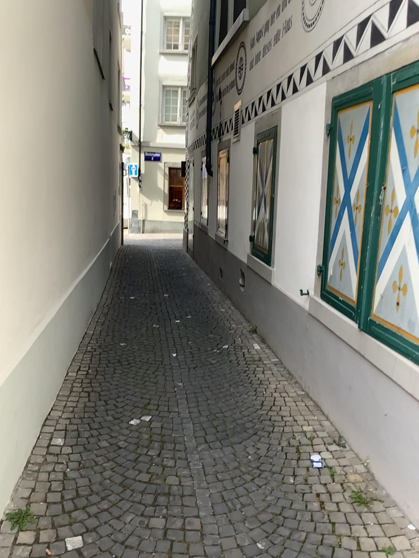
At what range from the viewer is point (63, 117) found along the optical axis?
3.85 m

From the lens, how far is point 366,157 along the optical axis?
2855mm

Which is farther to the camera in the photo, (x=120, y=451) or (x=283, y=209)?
(x=283, y=209)

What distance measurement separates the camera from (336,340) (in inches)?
131

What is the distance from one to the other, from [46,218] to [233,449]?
6.84 ft

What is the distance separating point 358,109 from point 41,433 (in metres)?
3.00

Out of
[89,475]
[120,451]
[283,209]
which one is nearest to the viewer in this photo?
[89,475]

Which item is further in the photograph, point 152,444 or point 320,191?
point 320,191

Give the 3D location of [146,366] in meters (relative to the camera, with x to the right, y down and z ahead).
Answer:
(-0.63, 0.94, 4.65)

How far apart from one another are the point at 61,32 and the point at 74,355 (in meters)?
2.91

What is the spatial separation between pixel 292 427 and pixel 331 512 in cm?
93

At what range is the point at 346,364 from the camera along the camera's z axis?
10.3 feet

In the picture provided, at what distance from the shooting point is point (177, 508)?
8.33ft

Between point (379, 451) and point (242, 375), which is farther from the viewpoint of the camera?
point (242, 375)

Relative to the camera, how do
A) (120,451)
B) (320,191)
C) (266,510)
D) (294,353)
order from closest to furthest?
(266,510), (120,451), (320,191), (294,353)

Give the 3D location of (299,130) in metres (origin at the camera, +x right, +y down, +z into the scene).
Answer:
(0.80, -1.27, 4.13)

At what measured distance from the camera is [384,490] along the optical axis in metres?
2.62

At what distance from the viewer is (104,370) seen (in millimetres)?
4438

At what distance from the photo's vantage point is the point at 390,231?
263cm

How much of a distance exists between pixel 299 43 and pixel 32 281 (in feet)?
10.2

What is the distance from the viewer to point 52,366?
3586 mm

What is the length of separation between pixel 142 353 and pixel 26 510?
263 centimetres

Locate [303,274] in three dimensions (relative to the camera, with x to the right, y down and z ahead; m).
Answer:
(0.84, 0.02, 4.10)
